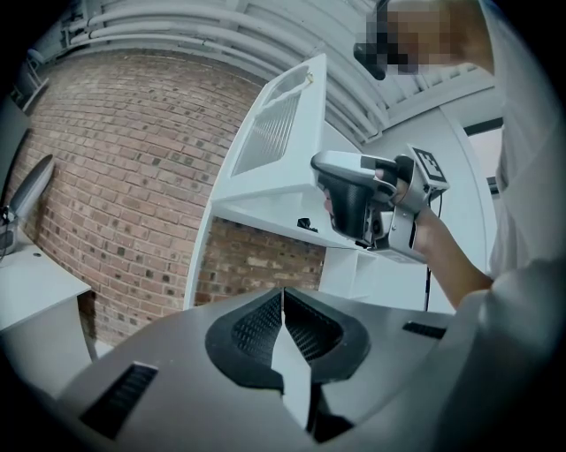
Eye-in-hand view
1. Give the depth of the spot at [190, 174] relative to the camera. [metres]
0.572 metres
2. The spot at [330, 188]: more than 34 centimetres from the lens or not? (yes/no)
no
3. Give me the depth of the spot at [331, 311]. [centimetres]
6.3 centimetres
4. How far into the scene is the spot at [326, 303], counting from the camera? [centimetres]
7.2 centimetres
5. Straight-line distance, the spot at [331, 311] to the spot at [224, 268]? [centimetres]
66.7 centimetres
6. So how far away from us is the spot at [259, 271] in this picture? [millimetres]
709 millimetres
